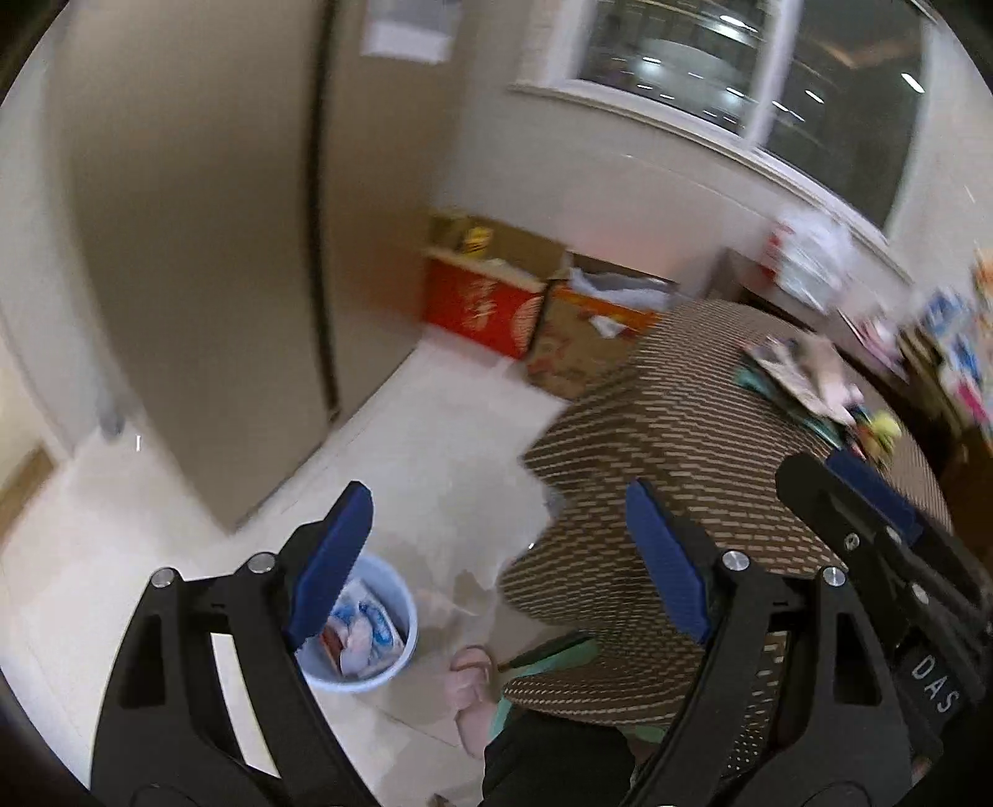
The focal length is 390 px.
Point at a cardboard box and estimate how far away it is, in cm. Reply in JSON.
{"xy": [491, 301], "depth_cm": 128.9}
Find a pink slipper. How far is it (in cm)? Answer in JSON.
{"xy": [467, 685], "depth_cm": 56.2}
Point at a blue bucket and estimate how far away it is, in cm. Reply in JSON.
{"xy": [380, 578], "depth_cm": 56.2}
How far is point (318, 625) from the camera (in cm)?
6.9
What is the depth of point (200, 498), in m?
0.573
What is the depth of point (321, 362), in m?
0.843
